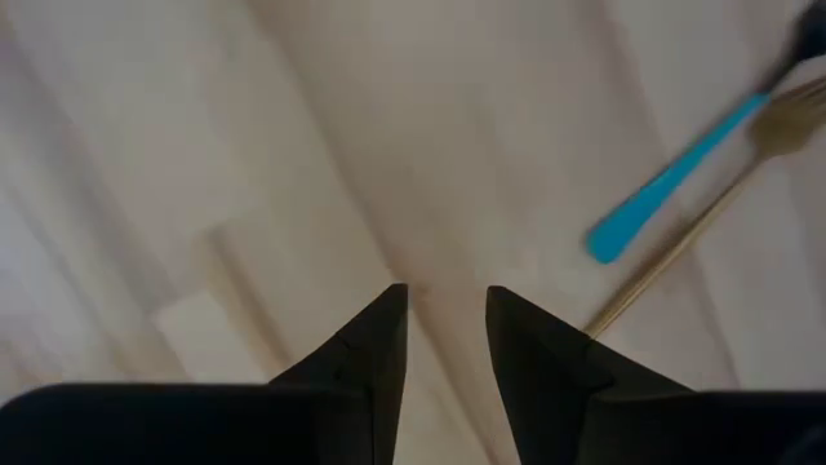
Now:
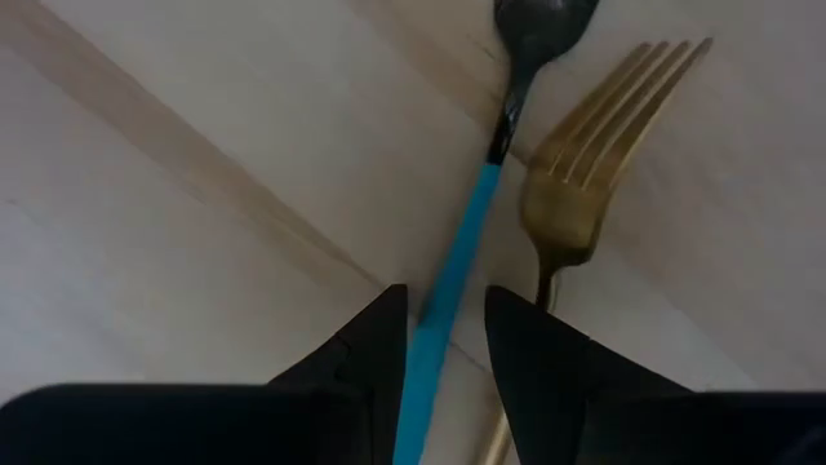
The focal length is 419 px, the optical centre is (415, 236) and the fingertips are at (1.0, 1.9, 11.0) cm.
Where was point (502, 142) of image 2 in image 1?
[774, 83]
